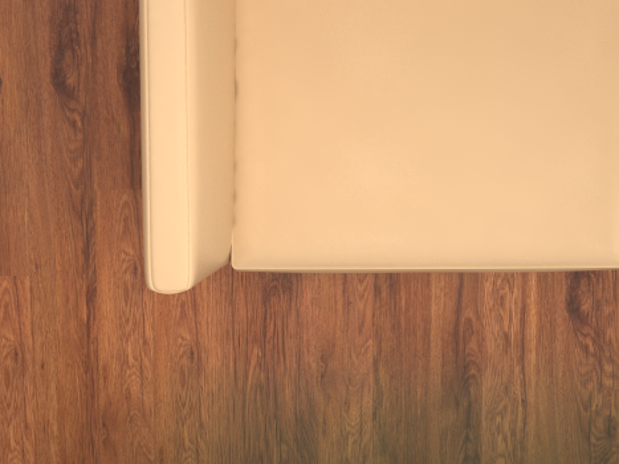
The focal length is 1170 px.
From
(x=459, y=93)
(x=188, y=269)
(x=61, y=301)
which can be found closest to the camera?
(x=188, y=269)

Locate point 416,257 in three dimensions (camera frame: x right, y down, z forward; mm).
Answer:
(202, 50, 2220)

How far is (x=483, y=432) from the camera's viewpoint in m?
2.67

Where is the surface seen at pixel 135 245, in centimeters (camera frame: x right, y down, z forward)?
(-39, 3, 262)

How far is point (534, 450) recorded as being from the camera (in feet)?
8.79

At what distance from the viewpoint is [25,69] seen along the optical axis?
2.59 meters

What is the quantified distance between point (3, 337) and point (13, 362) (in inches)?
2.4

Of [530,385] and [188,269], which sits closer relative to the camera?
[188,269]

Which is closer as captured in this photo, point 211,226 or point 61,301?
point 211,226

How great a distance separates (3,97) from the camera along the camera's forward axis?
2589mm

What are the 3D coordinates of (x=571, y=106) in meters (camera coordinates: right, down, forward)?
(0.49, -0.23, 2.22)

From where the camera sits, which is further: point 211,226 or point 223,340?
point 223,340

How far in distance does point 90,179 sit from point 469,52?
91cm

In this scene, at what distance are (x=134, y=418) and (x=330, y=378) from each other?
0.46 m

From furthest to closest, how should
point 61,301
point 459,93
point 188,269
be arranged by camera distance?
1. point 61,301
2. point 459,93
3. point 188,269

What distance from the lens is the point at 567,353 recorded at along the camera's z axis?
2669 mm

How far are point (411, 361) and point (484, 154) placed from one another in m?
0.64

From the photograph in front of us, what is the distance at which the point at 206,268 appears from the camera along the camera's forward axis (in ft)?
6.40

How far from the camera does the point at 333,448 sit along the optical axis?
8.74 feet

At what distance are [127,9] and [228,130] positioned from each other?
0.60 meters

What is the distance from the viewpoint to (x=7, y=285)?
261 cm

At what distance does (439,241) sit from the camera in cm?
221

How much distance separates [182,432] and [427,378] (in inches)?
22.6
